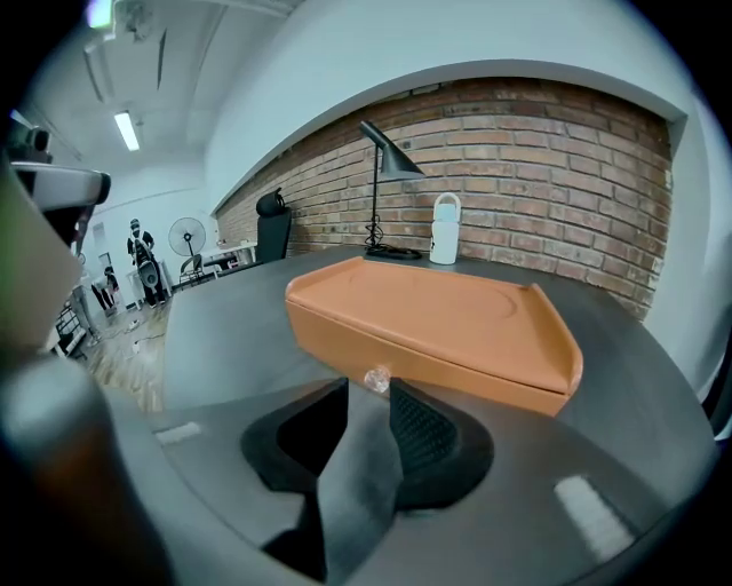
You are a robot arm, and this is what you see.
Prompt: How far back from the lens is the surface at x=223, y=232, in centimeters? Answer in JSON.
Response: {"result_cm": 291.9}

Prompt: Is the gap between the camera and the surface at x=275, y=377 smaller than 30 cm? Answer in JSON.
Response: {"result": true}

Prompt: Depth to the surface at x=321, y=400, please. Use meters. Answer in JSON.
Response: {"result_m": 0.076}

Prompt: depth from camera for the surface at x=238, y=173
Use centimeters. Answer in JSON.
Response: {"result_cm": 135.2}

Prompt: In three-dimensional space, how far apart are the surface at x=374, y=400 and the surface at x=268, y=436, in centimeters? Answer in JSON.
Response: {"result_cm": 11.4}

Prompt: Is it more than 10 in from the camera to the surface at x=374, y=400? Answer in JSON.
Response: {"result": false}

